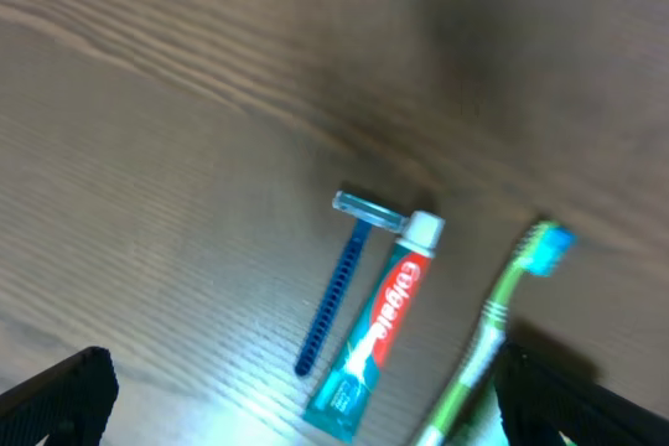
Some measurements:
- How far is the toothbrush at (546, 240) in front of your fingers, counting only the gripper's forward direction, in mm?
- Around 133 millimetres to go.
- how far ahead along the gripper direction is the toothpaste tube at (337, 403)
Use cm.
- Looks like 9.8 centimetres.
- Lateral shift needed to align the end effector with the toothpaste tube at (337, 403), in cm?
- 2.6 centimetres to the right.
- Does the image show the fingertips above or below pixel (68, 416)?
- In the image, the fingertips are above pixel (68, 416).
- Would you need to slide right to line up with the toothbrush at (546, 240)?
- yes
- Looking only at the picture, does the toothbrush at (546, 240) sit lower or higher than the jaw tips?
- The toothbrush at (546, 240) is higher in the picture.
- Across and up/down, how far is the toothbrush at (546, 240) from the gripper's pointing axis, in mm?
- Move 146 millimetres to the right and 38 millimetres down.
